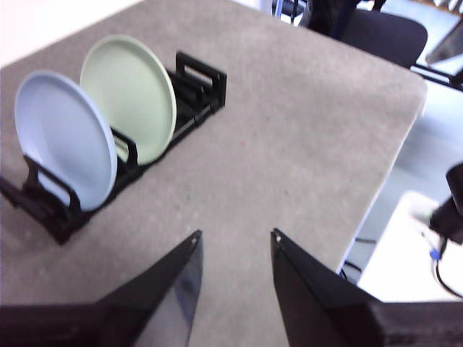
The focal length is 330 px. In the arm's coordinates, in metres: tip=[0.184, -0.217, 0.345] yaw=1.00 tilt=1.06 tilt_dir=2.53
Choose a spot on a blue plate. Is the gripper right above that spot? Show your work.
Blue plate: at (66, 139)
Spot straight below the gripper: below the image
Offset right in the image ≈ -0.231 m
Offset up in the image ≈ 0.283 m
Image right, in the arm's axes = (cos(yaw), sin(yaw)) = (cos(1.00), sin(1.00)) = (0.540, 0.841)
Image up, in the arm's axes = (-sin(yaw), cos(yaw)) = (-0.841, 0.540)
Move = offset right × image right + offset up × image up = -0.231 × (0.540, 0.841) + 0.283 × (-0.841, 0.540) = (-0.363, -0.041) m
New position = tip + move = (0.184, -0.217) + (-0.363, -0.041) = (-0.179, -0.258) m
Distance to move = √((-0.363)² + (-0.041)²) = 0.365 m
Lined up (within 0.02 m)? 0.365 ≥ 0.02, so no
